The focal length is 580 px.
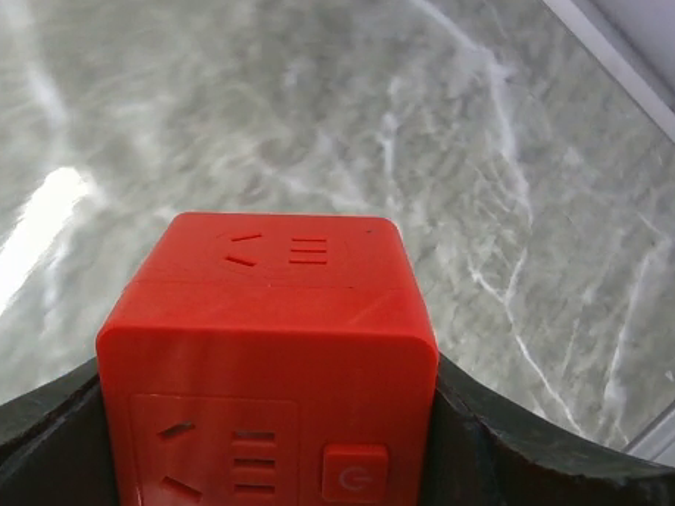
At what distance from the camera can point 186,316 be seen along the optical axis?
9.6cm

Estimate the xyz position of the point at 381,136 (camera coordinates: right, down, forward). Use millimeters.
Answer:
(19, -52, 261)

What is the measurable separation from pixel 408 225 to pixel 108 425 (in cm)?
19.3

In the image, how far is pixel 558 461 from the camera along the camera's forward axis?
71mm

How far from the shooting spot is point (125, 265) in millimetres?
256

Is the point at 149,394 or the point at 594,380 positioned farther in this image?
the point at 594,380

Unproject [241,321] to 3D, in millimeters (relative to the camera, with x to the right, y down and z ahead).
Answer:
(-16, 11, 95)

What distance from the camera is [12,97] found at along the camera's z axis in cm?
22.6

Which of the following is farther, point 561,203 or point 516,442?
point 561,203

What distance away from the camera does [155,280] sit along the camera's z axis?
0.108m

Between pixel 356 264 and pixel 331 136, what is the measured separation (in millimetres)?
145

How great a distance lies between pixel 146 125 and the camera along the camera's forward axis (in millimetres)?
240

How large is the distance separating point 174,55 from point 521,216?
176mm

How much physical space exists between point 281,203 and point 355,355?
0.172 m

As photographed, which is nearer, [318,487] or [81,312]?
[318,487]

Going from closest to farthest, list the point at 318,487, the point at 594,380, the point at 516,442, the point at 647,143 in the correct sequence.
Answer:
the point at 516,442 → the point at 318,487 → the point at 647,143 → the point at 594,380

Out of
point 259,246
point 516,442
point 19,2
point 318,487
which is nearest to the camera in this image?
point 516,442

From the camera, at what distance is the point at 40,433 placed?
3.21 inches

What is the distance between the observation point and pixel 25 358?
0.261 meters

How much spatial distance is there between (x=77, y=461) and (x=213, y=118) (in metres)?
0.178

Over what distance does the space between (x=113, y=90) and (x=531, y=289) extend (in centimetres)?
21.9

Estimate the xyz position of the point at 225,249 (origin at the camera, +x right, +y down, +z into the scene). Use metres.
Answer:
(-0.024, -0.001, 0.124)

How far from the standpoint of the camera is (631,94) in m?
0.278
